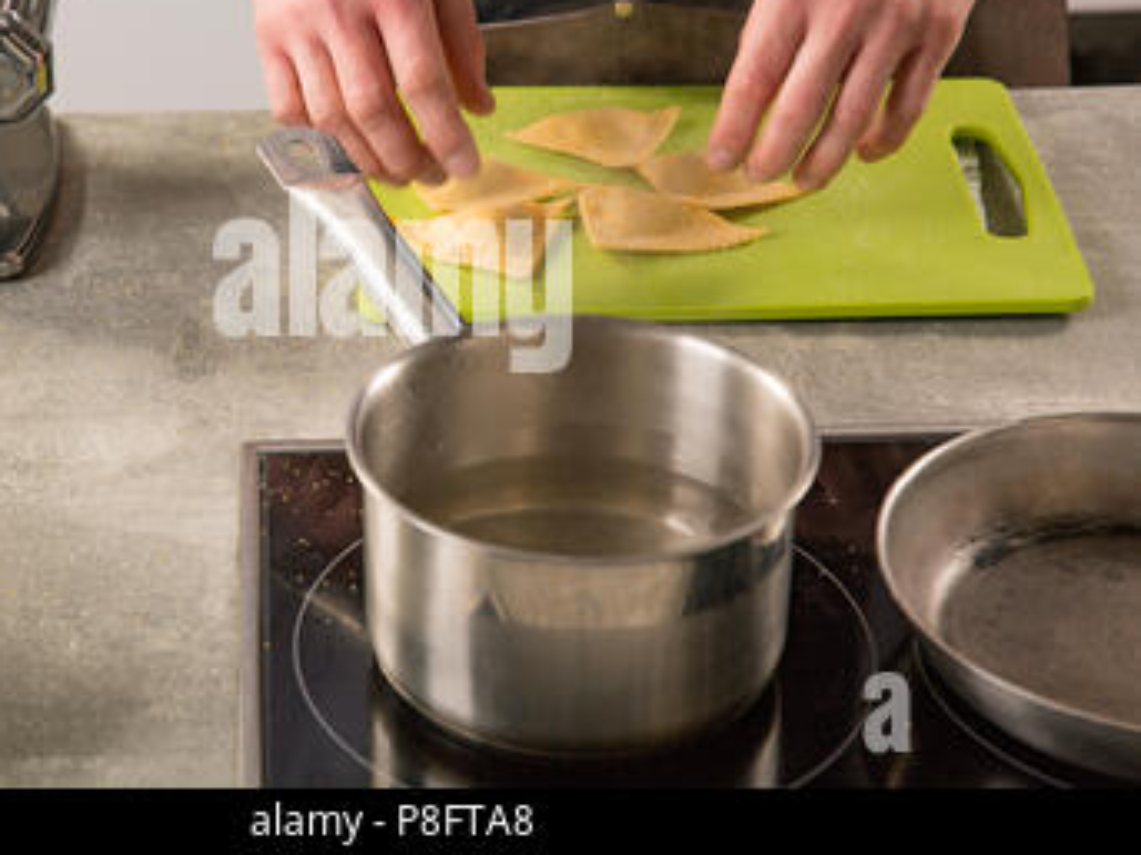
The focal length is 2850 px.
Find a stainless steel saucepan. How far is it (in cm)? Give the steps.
Position in the image: (560, 510)
Opposite edges: (261, 151), (726, 716)
Apparent size = √((726 - 261)² + (716 - 151)²) = 732 px
Actual size ≈ 29.1 cm
Depth = focal length · actual size / apparent size = 2850 · 29.1 / 732 = 113.3 cm
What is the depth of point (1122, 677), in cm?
111.4
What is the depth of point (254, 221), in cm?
148.0
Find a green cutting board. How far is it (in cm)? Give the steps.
Position in the image: (813, 234)
Opposite edges: (380, 201), (1072, 234)
Apparent size = √((1072 - 380)² + (234 - 201)²) = 693 px
Actual size ≈ 34.5 cm
Depth = focal length · actual size / apparent size = 2850 · 34.5 / 693 = 141.9 cm
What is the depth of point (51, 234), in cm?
147.0
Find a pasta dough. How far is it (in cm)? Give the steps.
Position in the image: (656, 224)
Opposite edges: (580, 211), (756, 237)
Apparent size = √((756 - 580)² + (237 - 211)²) = 178 px
Actual size ≈ 9.0 cm
Depth = focal length · actual size / apparent size = 2850 · 9.0 / 178 = 144.1 cm
